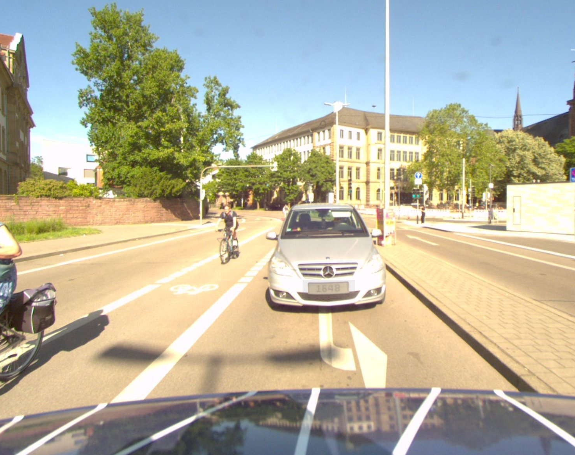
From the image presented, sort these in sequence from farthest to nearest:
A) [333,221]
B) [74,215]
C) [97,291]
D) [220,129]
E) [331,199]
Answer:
[331,199]
[220,129]
[74,215]
[97,291]
[333,221]

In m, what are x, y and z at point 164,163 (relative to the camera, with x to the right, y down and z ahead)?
(-11.32, -6.03, 33.98)

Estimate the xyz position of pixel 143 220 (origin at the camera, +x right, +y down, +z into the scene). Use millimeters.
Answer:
(-12506, -694, 32368)

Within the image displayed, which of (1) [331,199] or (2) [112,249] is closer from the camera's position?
(2) [112,249]

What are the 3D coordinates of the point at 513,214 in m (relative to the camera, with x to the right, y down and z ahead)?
(13.41, -0.80, 19.97)

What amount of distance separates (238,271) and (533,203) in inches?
711

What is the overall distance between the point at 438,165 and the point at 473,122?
9.67 metres

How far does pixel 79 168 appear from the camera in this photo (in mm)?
81723

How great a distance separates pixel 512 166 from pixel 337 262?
70.7 metres

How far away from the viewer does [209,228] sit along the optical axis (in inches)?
1135

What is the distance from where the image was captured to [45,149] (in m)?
78.7

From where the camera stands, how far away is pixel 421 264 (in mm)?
8709

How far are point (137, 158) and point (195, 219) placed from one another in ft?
30.4

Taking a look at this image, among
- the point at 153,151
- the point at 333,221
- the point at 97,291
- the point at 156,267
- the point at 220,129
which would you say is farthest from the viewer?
the point at 220,129

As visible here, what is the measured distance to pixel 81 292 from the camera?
7.85m

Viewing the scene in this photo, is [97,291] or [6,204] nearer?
[97,291]

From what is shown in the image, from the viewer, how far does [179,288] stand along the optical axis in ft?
25.6

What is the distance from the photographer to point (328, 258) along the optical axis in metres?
5.10

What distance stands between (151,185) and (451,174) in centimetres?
4991

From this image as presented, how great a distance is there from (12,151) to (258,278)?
47406mm

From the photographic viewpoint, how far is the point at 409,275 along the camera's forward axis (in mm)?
7407

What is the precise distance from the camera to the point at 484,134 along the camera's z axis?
190ft
